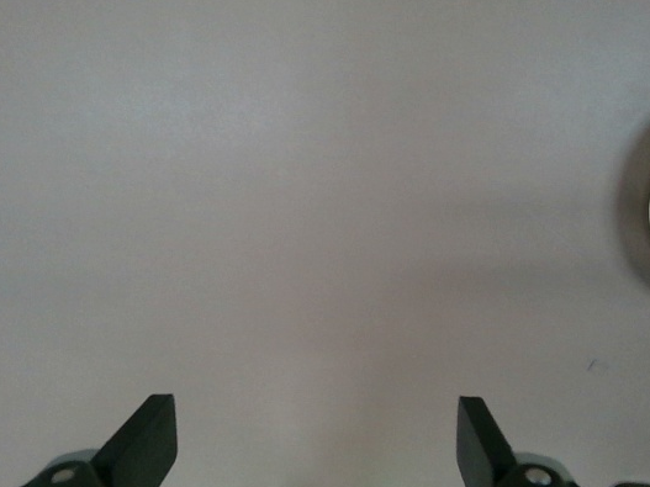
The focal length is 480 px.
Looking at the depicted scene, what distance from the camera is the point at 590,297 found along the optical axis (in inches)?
24.49

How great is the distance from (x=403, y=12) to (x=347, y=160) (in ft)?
0.618

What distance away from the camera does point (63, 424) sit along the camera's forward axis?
0.711 metres

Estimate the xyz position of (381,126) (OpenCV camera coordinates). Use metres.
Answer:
(0.071, -0.146, 0.596)

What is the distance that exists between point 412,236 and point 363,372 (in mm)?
204

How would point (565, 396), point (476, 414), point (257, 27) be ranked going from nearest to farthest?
point (476, 414), point (257, 27), point (565, 396)

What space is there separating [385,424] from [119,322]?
0.401m

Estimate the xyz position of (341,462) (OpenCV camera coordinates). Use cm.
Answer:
(2.4, 32.1, 69.5)

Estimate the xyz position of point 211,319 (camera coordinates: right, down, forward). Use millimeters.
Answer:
(-155, 105, 663)

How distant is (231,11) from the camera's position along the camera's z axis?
581 mm

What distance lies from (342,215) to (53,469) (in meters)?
0.527

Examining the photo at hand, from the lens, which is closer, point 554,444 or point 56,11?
point 56,11

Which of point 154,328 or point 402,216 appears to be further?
point 154,328

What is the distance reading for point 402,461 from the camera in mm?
688

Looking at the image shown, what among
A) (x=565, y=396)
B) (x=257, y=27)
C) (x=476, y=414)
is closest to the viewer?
(x=476, y=414)

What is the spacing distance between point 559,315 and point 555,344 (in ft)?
0.140

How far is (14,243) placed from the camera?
26.00 inches

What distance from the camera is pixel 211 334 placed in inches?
26.30

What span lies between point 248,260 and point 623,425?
57.7 cm

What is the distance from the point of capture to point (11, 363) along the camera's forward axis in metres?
0.696

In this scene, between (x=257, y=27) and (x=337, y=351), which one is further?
(x=337, y=351)

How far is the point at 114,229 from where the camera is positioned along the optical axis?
647 millimetres

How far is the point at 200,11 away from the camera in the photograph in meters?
0.584
